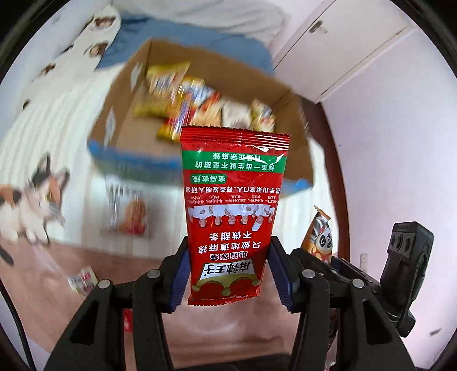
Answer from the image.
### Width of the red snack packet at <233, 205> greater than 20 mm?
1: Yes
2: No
1: Yes

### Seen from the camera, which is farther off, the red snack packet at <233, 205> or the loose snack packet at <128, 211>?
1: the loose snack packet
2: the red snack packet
1: the loose snack packet

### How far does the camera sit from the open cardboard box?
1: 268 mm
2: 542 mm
1: 268 mm

